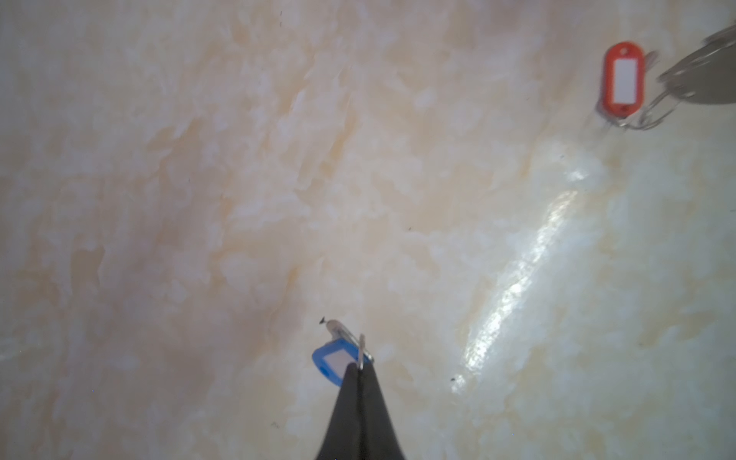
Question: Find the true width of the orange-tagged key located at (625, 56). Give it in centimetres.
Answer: 2.6 centimetres

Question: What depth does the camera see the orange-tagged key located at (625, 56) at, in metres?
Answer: 0.177 metres

